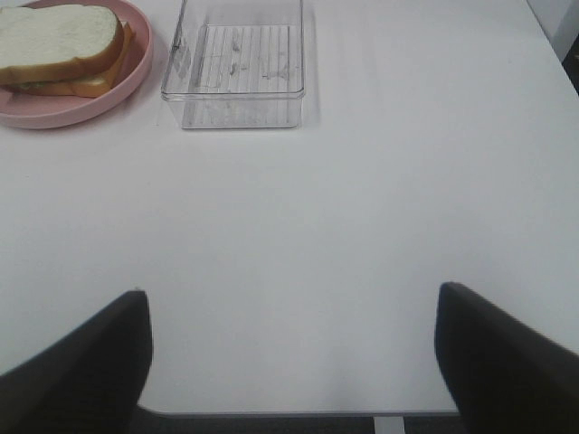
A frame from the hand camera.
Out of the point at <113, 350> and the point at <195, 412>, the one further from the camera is the point at <195, 412>.
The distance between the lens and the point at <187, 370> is 31.8 cm.
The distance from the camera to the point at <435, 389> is 30.8 cm.
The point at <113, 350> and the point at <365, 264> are 28.2 cm apart.
